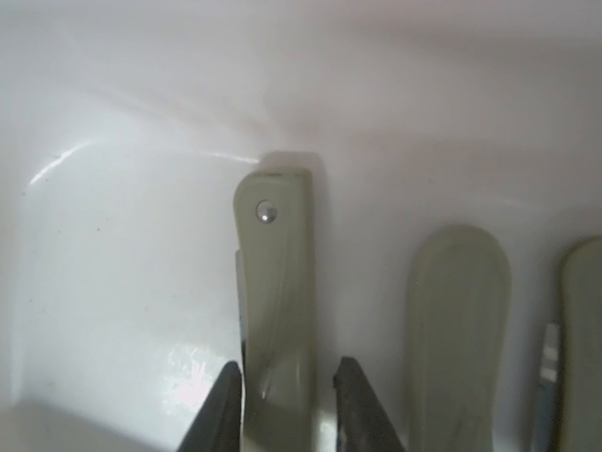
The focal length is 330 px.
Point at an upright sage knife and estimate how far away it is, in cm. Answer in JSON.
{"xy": [278, 267], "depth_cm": 8.9}
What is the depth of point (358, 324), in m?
0.088
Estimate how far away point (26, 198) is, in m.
0.114
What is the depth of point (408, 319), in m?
0.084
